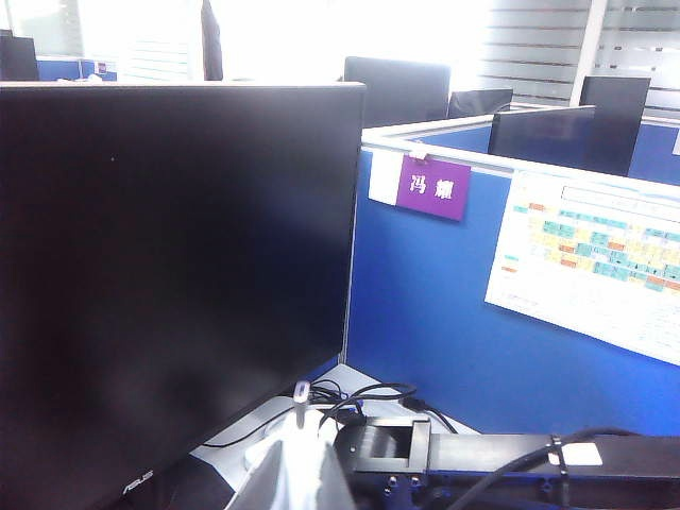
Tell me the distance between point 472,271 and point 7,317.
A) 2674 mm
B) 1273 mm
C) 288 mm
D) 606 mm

D

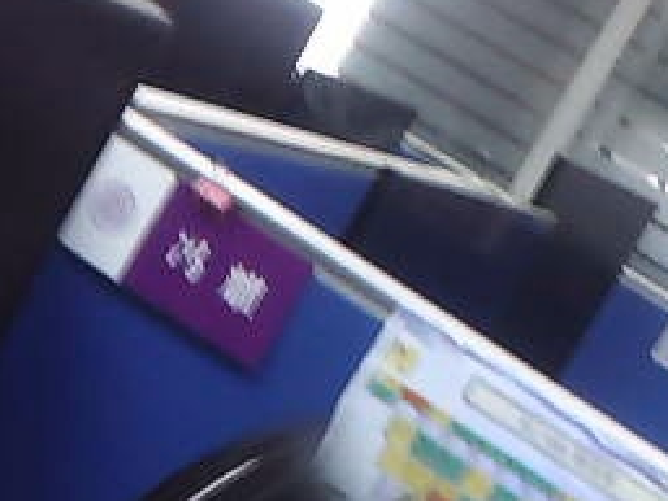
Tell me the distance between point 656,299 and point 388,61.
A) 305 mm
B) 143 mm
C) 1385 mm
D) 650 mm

D

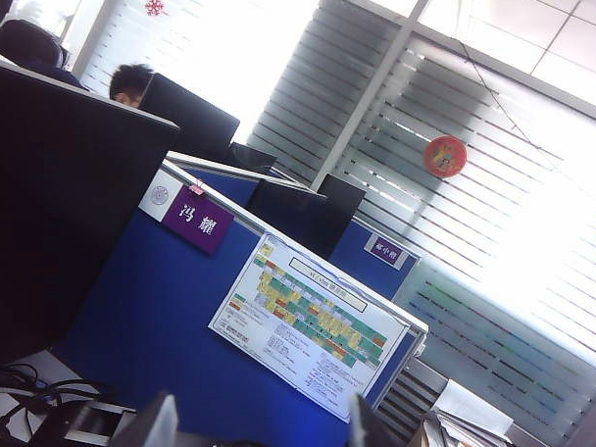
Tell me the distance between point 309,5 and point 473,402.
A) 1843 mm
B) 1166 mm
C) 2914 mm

A

